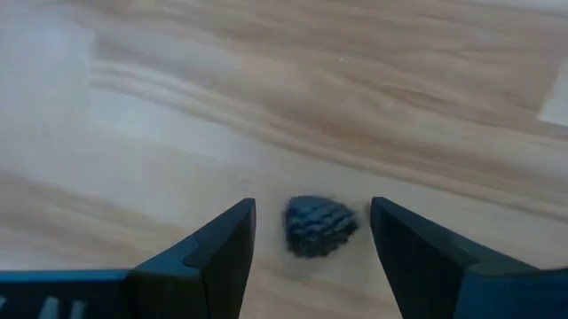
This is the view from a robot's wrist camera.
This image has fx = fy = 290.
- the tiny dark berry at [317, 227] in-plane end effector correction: Right by 0.001 meters, down by 0.007 meters.
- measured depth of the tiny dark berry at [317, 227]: 0.110 meters.
